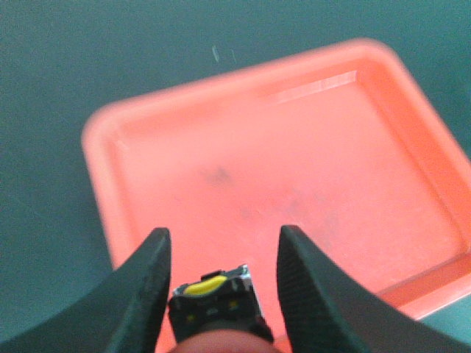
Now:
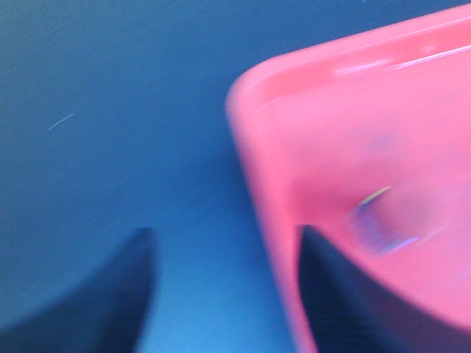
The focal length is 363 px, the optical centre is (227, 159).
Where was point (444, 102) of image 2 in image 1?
[259, 138]
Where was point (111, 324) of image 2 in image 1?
on the gripper
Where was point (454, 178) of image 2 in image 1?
[268, 201]
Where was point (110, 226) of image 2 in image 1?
out of view
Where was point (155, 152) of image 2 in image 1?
out of view
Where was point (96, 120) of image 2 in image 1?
out of view
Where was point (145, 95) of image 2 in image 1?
out of view
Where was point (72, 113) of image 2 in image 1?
out of view
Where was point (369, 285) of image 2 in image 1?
on the gripper
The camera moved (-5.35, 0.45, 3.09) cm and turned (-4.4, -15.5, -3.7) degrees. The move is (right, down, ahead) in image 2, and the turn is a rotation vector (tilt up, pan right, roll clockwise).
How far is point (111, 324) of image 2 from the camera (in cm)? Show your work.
Same point in image 1: it moves with the camera, so can't triangulate
Depth ≈ 6.6 cm
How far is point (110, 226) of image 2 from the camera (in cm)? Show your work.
Same point in image 1: out of view, so can't triangulate
Depth ≈ 32.3 cm
